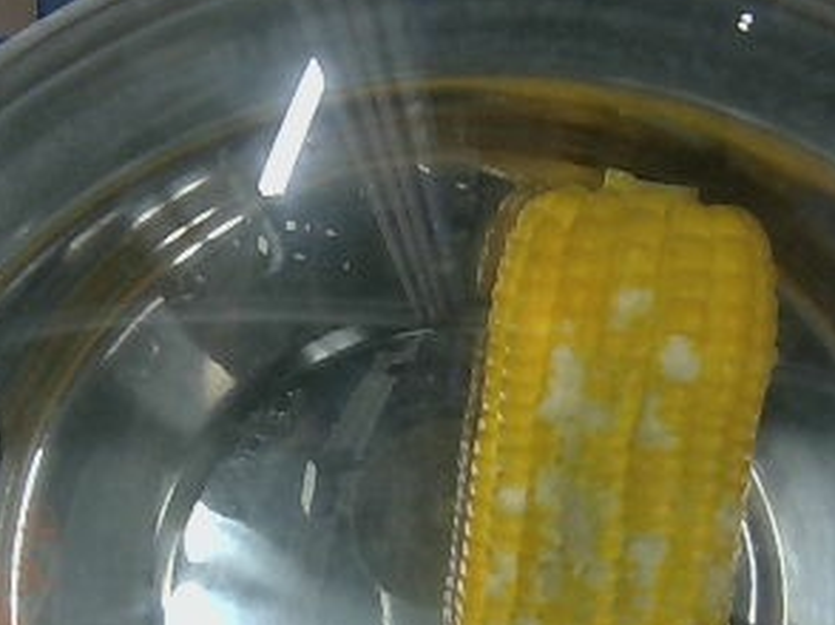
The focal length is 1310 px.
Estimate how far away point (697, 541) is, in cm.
22.7
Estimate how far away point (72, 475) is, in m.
0.25
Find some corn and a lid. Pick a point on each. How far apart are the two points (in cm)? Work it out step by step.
Corn: at (629, 353), depth ≈ 21.9 cm
Lid: at (61, 490), depth ≈ 24.8 cm
Offset in the image plane ≈ 10.6 cm
Depth offset = 24.8 − 21.9 = 2.9 cm
Distance = √(offset in the image plane² + depth offset²) = √(10.6² + 2.9²) = 11.0 cm
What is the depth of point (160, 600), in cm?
27.2
